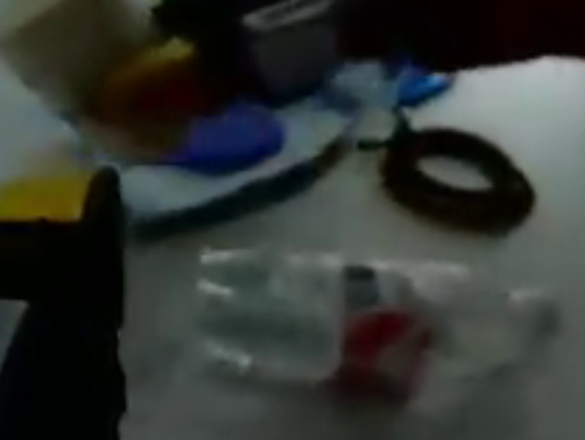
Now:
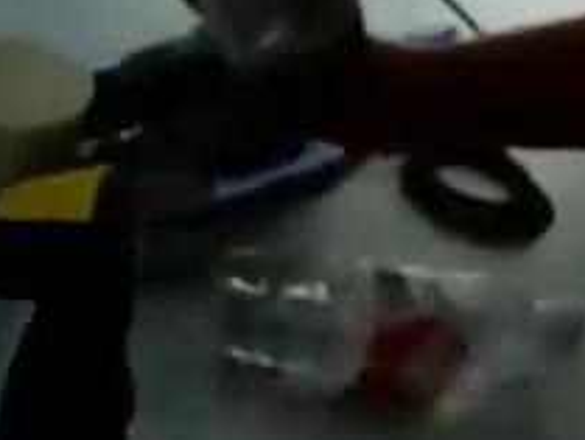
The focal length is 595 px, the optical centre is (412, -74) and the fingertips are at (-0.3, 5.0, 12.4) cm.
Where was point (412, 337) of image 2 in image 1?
[385, 334]
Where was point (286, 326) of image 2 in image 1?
[265, 322]
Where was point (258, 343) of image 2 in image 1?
[237, 339]
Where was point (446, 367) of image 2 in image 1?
[420, 362]
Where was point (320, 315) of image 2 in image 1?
[298, 310]
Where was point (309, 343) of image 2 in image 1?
[287, 338]
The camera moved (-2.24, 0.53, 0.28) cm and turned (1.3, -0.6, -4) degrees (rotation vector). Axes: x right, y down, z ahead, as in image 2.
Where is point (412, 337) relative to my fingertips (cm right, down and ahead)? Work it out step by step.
In image 1: (385, 334)
Lens distortion: too large to triangulate
Estimated depth: about 19.7 cm
Right of the camera: about 0.0 cm
Down from the camera: about 16.5 cm
From the fingertips = (right, down, depth) - fingertips = (0.0, 16.5, 19.7) - (-0.3, 5.0, 12.4) = (0.3, 11.5, 7.3) cm
Between the fingers? no
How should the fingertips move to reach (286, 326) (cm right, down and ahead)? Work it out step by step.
In image 1: (265, 322)
Lens distortion: too large to triangulate
Estimated depth: about 19.7 cm
Right of the camera: about -5.1 cm
Down from the camera: about 16.2 cm
From the fingertips = (right, down, depth) - fingertips = (-5.1, 16.2, 19.7) - (-0.3, 5.0, 12.4) = (-4.8, 11.2, 7.3) cm
Between the fingers? no
